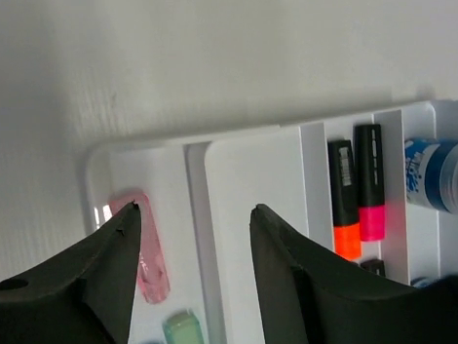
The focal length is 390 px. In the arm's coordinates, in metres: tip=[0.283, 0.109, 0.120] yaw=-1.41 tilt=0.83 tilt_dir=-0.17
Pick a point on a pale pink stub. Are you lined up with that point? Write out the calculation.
Pale pink stub: at (153, 283)
Spot straight below the gripper: (134, 173)
Error right in the picture ≈ 0.011 m
Error up in the picture ≈ -0.082 m
Picture right, in the arm's axes = (cos(yaw), sin(yaw)) = (cos(-1.41), sin(-1.41)) = (0.160, -0.987)
Picture up, in the arm's axes = (-sin(yaw), cos(yaw)) = (0.987, 0.160)
Move = error right * picture right + error up * picture up = 0.011 * (0.160, -0.987) + (-0.082) * (0.987, 0.160) = (-0.079, -0.024) m
Target = tip + move = (0.283, 0.109) + (-0.079, -0.024) = (0.204, 0.085) m
Distance to move = sqrt((-0.079)^2 + (-0.024)^2) = 0.083 m
Lined up (within 0.02 m)? 0.083 >= 0.02, so no
